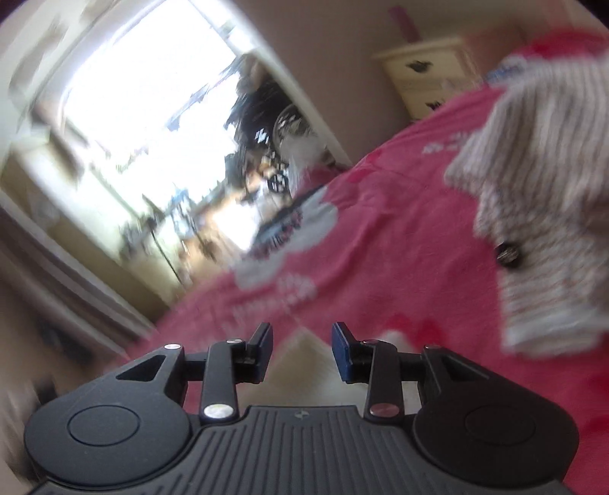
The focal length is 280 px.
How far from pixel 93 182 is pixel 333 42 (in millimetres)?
2039

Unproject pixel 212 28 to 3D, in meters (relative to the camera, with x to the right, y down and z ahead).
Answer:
(-0.915, -2.391, 2.068)

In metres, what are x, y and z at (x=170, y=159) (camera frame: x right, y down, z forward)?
(-1.400, -1.096, 2.664)

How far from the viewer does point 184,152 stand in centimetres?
267.7

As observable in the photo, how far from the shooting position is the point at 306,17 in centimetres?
93.0

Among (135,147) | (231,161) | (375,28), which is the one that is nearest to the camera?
(375,28)

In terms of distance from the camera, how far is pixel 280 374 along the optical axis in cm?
25.3

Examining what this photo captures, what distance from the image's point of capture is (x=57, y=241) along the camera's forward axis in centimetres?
132.1

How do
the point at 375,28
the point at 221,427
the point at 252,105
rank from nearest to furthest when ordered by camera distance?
the point at 221,427 < the point at 375,28 < the point at 252,105

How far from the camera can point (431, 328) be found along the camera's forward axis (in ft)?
0.714

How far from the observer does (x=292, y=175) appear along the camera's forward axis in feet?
5.389

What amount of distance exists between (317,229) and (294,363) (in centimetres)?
21.2

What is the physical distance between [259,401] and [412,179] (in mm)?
327

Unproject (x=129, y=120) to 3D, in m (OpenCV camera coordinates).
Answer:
(-1.807, -1.492, 2.311)

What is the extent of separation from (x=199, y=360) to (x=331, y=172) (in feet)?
5.106

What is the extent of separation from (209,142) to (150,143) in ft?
2.152

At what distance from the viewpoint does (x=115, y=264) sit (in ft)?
5.208

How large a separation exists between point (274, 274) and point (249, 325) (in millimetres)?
82

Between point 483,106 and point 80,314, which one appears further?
point 80,314

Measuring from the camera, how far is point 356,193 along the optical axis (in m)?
0.412

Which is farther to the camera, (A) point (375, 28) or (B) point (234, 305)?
(A) point (375, 28)

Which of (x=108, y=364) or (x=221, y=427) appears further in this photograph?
(x=108, y=364)

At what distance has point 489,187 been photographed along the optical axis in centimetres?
22.2
